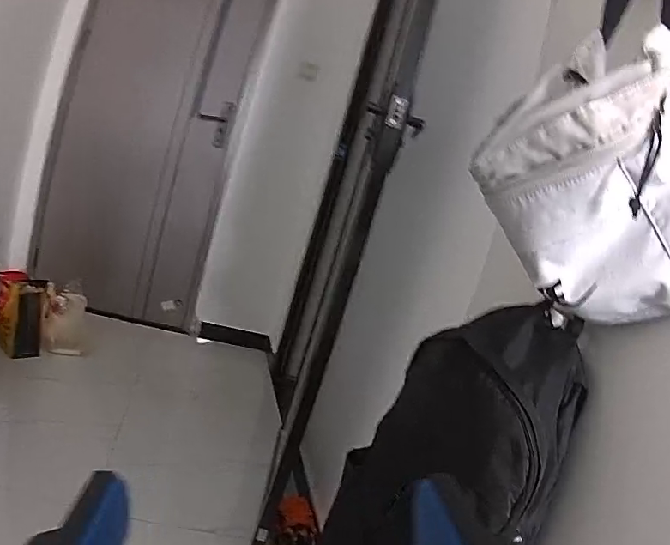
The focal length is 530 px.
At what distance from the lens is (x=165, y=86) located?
2.226 metres

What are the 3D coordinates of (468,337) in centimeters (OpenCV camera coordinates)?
(14.3, 6.6, 54.9)

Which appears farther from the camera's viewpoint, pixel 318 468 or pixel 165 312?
pixel 165 312

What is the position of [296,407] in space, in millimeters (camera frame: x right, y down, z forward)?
(-76, 271, 1045)

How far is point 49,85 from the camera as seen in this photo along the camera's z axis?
2.039 m

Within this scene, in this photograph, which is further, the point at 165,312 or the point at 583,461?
the point at 165,312

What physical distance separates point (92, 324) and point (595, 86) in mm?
2218

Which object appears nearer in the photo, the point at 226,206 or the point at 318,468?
the point at 318,468

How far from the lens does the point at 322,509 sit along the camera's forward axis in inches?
47.42

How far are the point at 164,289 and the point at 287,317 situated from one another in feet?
1.976

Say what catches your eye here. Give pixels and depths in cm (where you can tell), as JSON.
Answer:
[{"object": "grey door", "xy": [167, 109], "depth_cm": 225.1}, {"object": "black backpack", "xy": [467, 479]}, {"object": "white bag", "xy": [613, 178], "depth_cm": 36.0}]

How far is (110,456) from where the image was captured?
127.0 cm

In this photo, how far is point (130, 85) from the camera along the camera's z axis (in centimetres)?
219.2

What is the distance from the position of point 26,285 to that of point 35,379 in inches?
13.71

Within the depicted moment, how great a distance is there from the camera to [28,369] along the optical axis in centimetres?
155.7

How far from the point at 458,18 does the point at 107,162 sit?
172.3 centimetres

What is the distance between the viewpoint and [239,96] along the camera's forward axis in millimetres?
2301

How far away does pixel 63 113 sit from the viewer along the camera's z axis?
214.1 centimetres
